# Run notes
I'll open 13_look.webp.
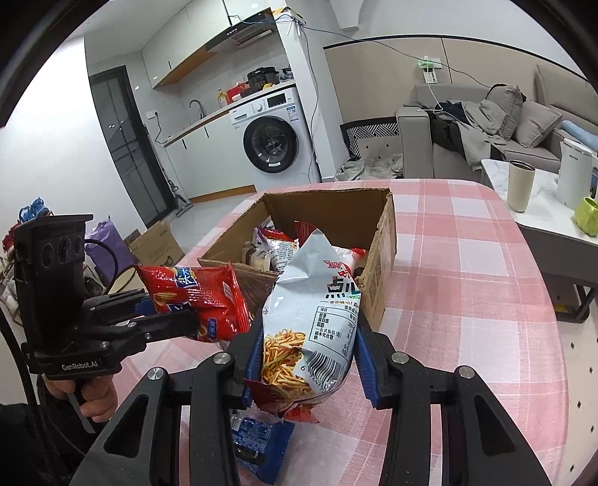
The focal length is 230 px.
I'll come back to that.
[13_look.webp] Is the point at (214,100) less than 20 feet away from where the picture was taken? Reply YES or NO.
YES

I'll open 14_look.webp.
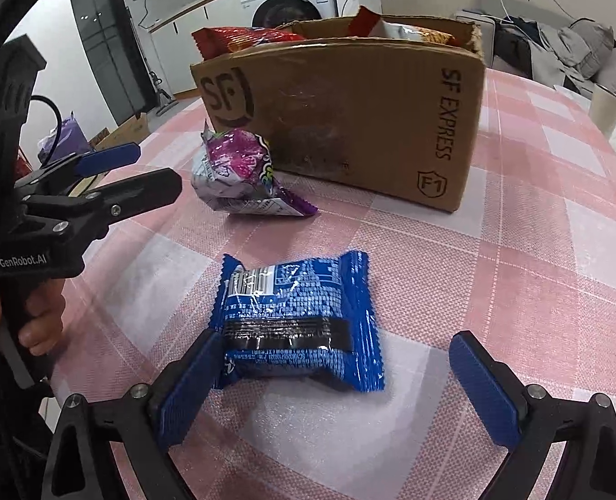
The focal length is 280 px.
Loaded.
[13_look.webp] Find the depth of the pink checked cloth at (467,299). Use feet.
0.8 feet

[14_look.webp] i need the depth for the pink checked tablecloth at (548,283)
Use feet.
0.4 feet

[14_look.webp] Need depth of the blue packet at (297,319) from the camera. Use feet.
0.4 feet

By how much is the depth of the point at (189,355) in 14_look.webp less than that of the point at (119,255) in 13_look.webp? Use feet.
3.5 feet

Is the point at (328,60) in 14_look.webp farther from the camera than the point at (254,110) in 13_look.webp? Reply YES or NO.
NO

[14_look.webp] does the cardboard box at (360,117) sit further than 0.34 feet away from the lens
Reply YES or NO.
YES

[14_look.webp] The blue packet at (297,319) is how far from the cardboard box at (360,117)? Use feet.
0.4 feet

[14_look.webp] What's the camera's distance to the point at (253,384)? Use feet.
0.4 feet

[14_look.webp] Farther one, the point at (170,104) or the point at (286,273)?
The point at (170,104)

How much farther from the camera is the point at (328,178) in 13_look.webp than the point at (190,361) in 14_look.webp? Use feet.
5.5 feet

